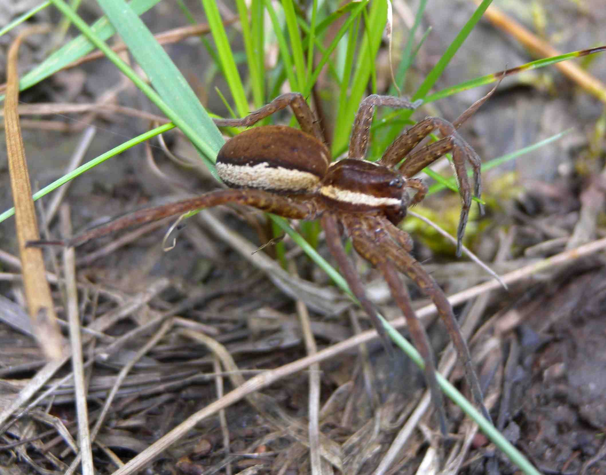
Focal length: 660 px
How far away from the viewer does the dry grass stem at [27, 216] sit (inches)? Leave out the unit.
2.5
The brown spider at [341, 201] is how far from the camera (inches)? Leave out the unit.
2.9
